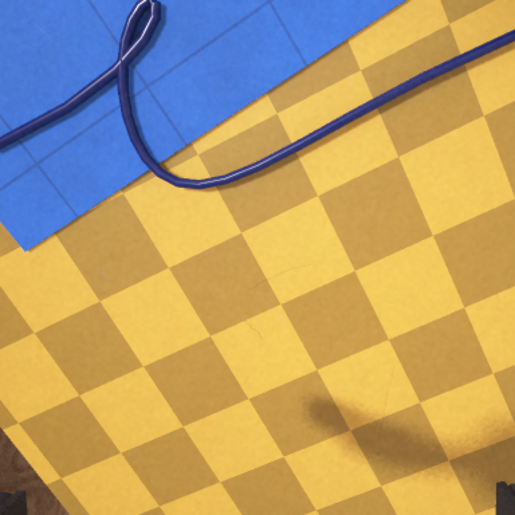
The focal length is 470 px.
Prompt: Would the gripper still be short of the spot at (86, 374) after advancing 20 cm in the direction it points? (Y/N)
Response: N

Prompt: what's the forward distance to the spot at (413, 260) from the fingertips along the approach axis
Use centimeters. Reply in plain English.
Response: The remaining forward travel before the fingers are even with the spot at (413, 260) is 10.9 cm.

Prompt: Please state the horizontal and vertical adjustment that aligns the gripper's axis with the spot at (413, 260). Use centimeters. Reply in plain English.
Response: The horizontal and vertical correction to target the spot at (413, 260) is 5.4 cm right and 4.5 cm up.

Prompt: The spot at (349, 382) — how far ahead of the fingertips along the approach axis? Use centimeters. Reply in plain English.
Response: In the gripper's forward direction, the gap from the tips to the spot at (349, 382) measures 12.1 cm.

